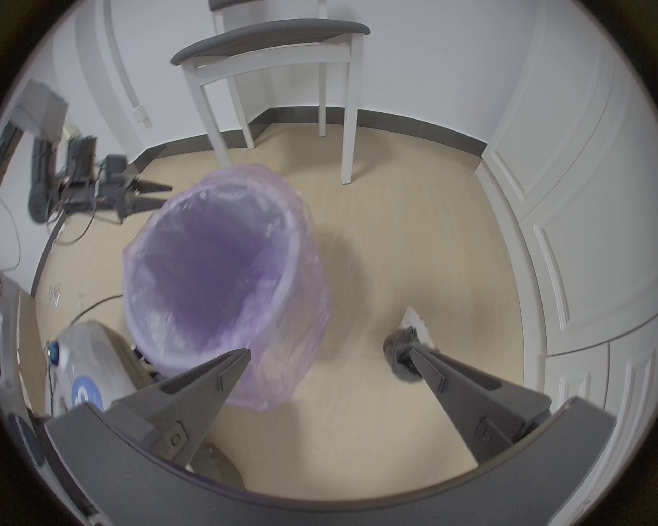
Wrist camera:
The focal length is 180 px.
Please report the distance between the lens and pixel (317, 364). Its depth is about 32.1 cm.
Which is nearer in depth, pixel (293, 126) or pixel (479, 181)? Pixel (479, 181) is closest.
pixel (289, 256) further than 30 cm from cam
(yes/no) no
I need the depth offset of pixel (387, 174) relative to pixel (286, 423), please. 31.4 cm more distance.
